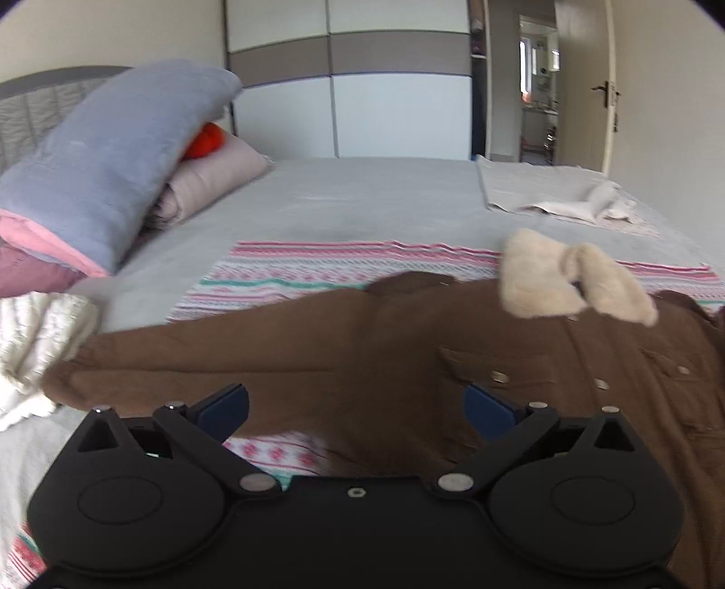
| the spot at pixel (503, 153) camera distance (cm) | 330.6 |
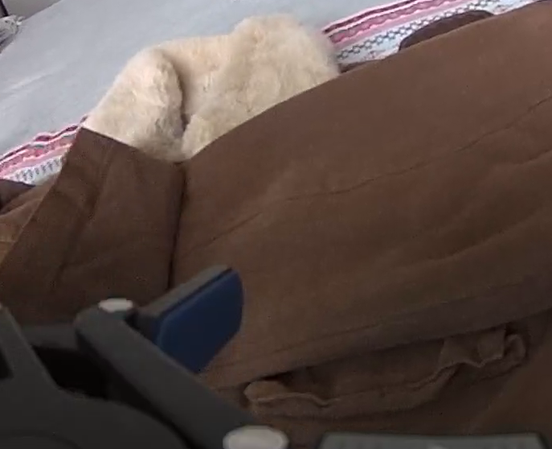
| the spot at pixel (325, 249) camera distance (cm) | 28.9 |
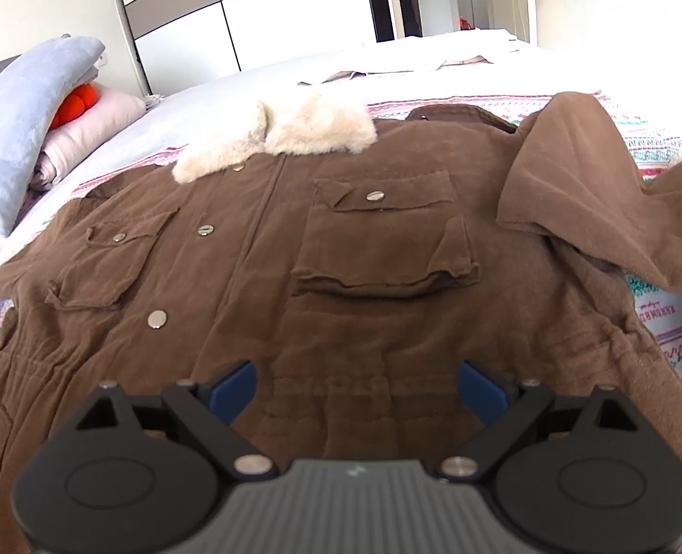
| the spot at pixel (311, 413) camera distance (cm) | 15.1 |
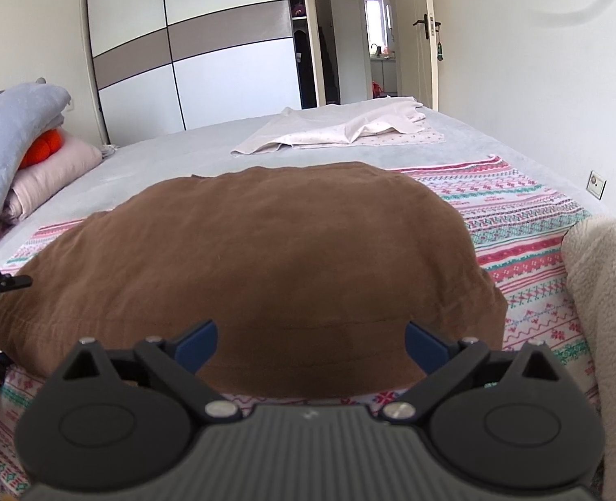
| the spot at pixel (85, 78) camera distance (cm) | 156.4 |
